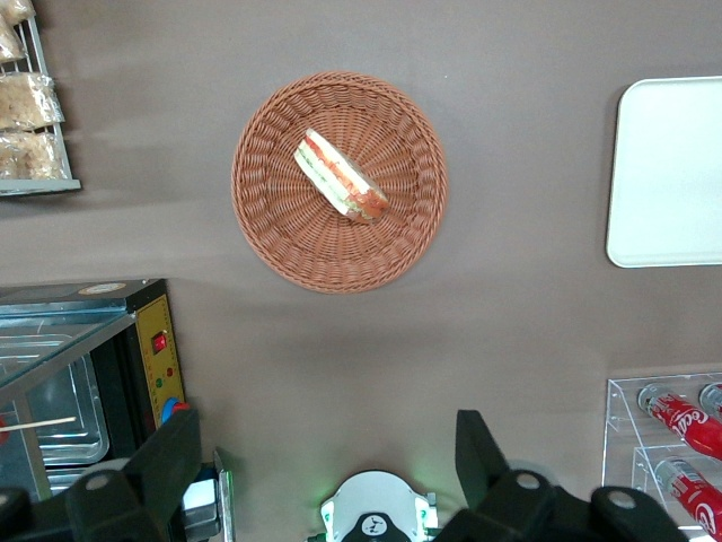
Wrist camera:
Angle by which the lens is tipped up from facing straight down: 13°
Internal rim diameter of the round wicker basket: 0.27m
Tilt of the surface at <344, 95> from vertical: 31°
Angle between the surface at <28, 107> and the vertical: 81°
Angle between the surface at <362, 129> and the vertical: 90°
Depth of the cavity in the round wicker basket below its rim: 0.04m
